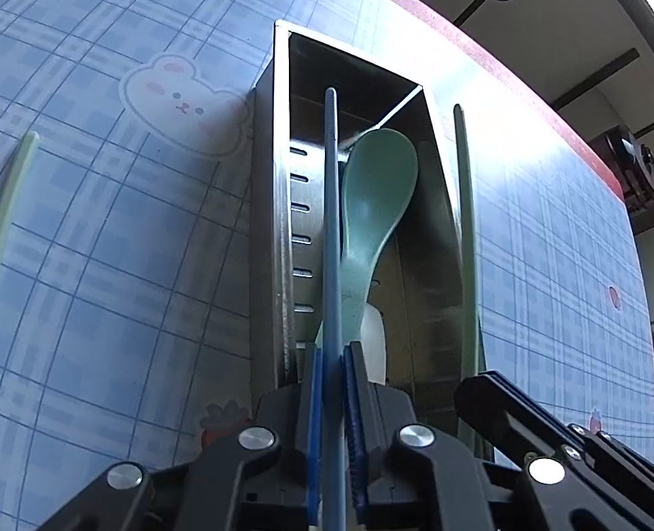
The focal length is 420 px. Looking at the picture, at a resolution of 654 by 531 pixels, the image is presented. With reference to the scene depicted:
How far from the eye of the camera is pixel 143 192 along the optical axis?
6.19 inches

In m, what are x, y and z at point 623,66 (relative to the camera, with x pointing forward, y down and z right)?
(0.977, -0.631, 0.947)

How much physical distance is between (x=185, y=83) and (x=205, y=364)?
0.134m

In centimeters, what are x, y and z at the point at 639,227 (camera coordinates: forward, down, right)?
(162.2, -17.4, 152.1)

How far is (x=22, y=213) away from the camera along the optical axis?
0.127 m

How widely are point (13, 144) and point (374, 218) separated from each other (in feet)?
0.547

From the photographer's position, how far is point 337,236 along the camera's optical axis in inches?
5.99

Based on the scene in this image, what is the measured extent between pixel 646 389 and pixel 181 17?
0.551 m

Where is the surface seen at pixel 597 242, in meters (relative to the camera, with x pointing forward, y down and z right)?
(0.385, -0.024, 0.292)

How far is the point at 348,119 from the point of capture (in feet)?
0.758

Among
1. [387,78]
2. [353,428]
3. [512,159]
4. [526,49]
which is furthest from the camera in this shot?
[526,49]

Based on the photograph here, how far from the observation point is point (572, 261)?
1.087 feet

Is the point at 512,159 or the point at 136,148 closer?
the point at 136,148

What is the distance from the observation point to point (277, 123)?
0.495ft

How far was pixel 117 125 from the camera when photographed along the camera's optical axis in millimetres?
159

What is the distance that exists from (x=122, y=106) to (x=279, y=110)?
75 mm

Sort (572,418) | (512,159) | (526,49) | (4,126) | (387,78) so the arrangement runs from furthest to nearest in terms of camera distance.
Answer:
(526,49) → (512,159) → (572,418) → (387,78) → (4,126)

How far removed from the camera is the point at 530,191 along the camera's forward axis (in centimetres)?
32.7

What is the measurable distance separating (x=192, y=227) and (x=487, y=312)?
6.95 inches

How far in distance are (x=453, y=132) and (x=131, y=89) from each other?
222 mm

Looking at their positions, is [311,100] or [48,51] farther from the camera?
[311,100]

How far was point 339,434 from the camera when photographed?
0.370 feet

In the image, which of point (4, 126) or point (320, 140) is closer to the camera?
point (4, 126)
